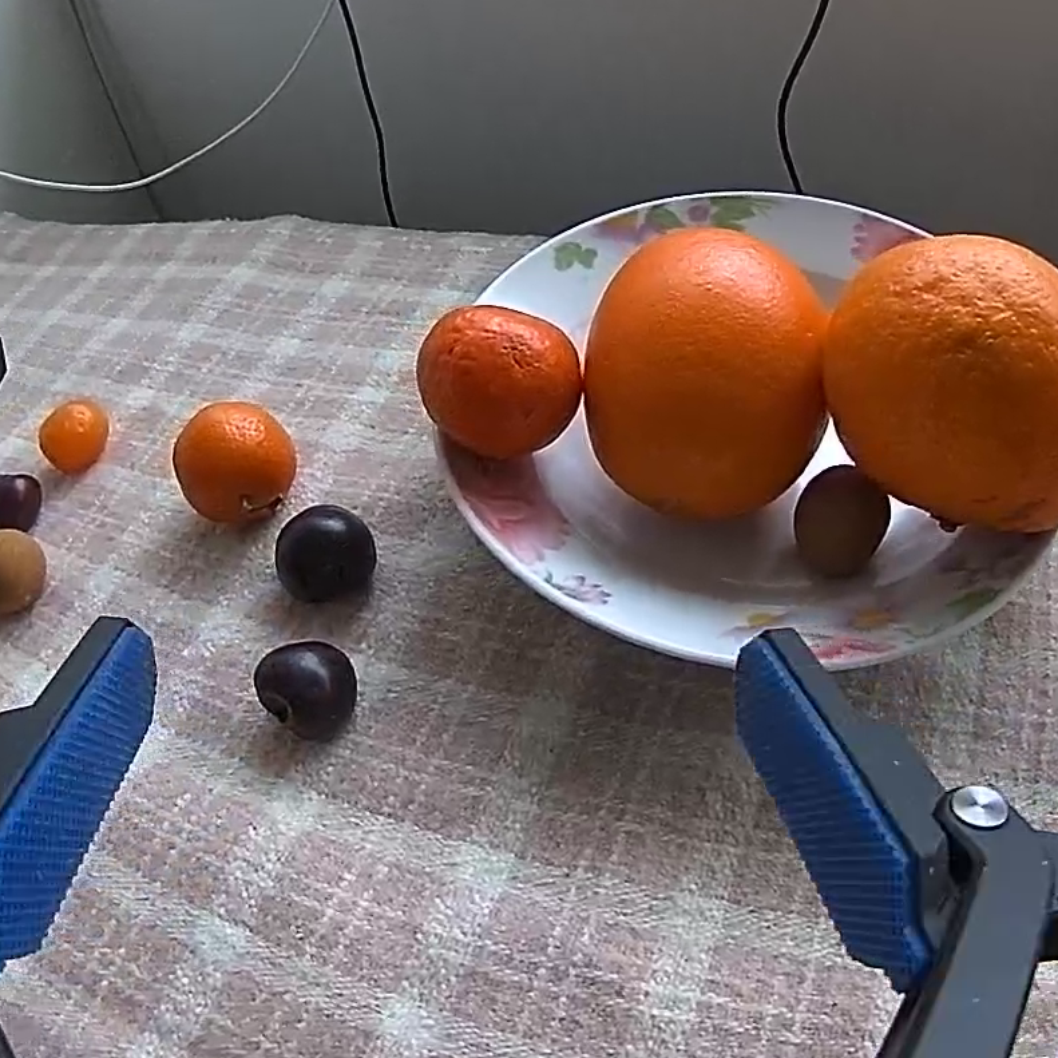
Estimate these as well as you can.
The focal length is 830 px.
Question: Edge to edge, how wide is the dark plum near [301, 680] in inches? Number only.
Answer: 1.0

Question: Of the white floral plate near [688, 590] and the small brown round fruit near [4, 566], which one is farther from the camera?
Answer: small brown round fruit

